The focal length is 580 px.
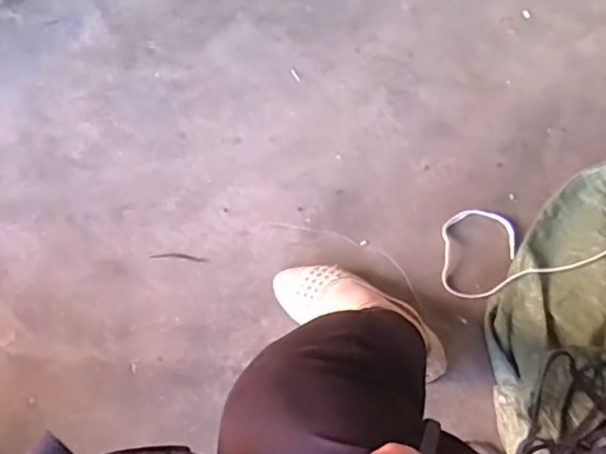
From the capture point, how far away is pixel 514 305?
2.491 ft

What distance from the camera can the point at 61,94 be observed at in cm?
97.8

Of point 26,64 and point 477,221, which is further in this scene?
point 26,64

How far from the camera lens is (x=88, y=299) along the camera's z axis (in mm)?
823

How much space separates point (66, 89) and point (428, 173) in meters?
0.619

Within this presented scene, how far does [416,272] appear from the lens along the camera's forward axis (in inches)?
31.73

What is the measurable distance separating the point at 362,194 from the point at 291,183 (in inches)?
4.29

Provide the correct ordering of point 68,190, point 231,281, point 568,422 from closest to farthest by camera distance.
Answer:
1. point 568,422
2. point 231,281
3. point 68,190

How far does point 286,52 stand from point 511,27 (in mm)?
393

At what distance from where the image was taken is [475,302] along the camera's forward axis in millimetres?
781

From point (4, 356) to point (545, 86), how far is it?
91.4 cm

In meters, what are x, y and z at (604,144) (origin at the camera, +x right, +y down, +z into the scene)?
(0.473, -0.130, 0.893)

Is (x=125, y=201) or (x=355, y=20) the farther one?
(x=355, y=20)

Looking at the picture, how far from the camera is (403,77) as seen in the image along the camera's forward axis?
0.966 m

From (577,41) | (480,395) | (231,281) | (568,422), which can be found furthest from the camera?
(577,41)

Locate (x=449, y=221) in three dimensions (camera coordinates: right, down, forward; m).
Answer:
(0.213, -0.007, 0.834)

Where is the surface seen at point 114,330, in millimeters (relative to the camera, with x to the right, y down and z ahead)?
(-260, 142, 799)

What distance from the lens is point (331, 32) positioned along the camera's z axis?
1.014 metres

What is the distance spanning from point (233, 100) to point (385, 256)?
0.370 metres

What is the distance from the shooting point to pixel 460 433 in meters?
0.724

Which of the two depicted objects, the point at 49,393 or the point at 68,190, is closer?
the point at 49,393

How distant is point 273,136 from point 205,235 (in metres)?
0.197

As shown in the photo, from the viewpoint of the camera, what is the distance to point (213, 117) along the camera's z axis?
3.107 ft
